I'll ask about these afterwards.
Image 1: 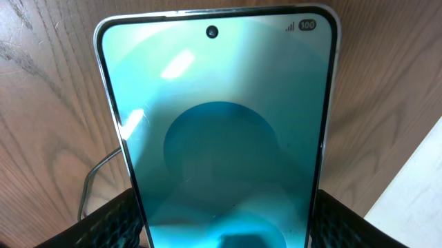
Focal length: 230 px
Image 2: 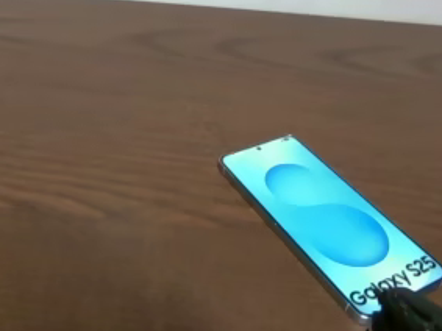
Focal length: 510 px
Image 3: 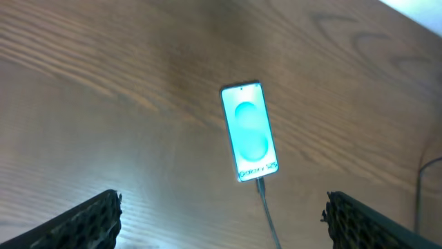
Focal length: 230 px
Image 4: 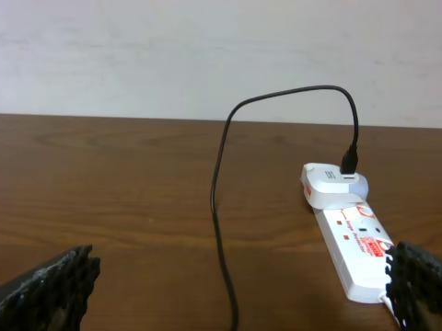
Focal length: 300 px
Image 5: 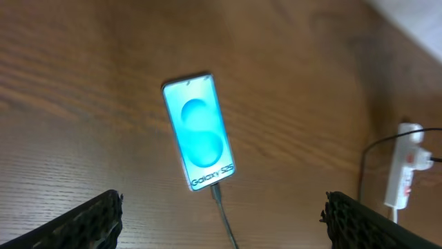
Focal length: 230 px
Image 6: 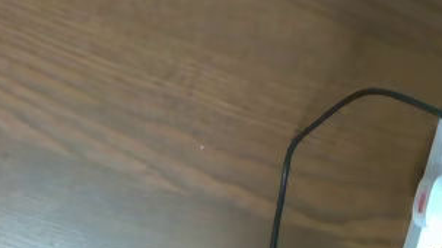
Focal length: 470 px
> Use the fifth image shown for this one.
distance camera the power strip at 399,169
~527 millimeters.
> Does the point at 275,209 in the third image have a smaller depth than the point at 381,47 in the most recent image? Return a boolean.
True
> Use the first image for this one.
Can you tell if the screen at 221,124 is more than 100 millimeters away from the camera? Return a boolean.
False
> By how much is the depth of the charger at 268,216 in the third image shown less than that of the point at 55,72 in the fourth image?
223 millimeters.
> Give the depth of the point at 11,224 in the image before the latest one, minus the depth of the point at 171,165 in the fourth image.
-251 millimeters.
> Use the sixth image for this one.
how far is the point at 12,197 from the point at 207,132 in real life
~178 millimeters.
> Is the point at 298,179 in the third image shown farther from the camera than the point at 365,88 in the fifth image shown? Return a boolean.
False
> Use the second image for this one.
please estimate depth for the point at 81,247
~298 millimeters.
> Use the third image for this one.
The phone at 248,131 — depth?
~350 millimeters.
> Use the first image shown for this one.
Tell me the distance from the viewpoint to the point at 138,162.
~82 millimeters.
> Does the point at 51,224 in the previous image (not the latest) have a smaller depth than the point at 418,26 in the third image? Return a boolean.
True
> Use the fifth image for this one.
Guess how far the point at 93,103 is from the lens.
~247 millimeters.
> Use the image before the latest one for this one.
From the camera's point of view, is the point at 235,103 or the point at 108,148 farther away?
The point at 235,103.
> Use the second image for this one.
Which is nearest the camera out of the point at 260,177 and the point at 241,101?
The point at 260,177.
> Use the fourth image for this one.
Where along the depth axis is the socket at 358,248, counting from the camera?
~291 millimeters.
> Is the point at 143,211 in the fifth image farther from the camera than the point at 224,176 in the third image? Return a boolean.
False
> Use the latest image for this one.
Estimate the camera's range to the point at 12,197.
~408 millimeters.
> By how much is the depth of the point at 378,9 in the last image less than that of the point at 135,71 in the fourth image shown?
140 millimeters.
